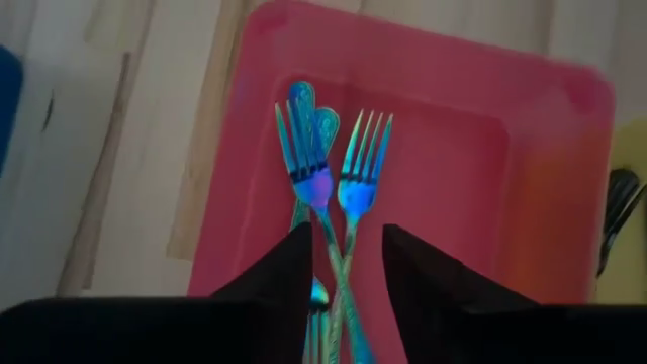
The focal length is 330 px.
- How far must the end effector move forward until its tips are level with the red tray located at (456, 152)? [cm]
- Close to 12.5 cm.
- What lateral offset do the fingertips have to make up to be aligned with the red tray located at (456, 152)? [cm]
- Maybe 8.1 cm right.
